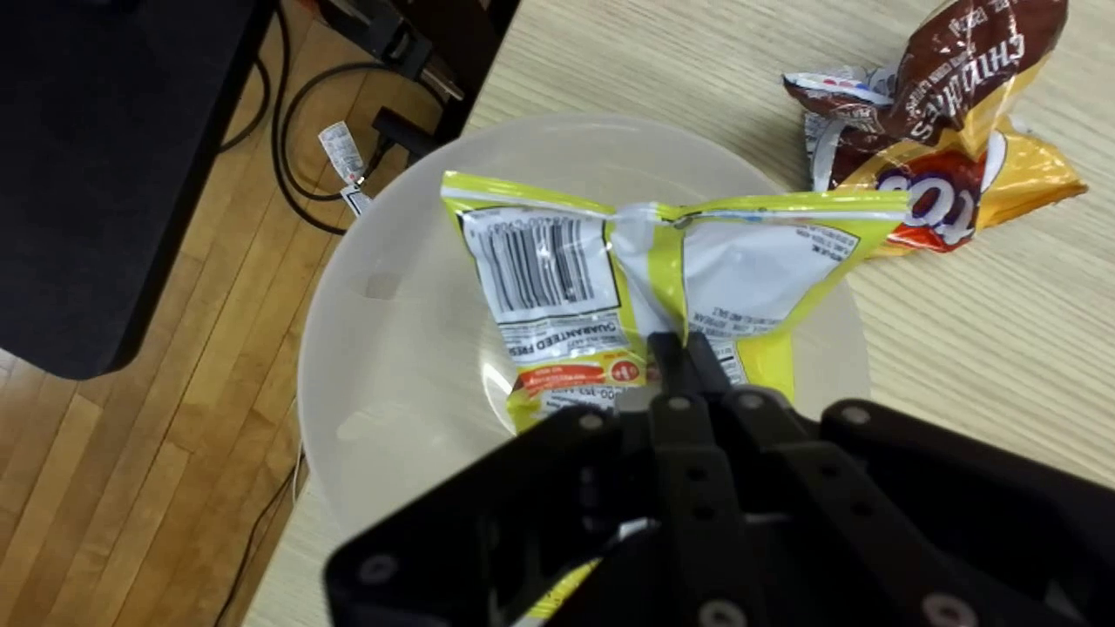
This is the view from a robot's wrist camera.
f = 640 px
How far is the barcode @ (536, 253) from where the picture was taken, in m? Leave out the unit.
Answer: 0.169
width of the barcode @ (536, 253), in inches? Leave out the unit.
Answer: 1.0
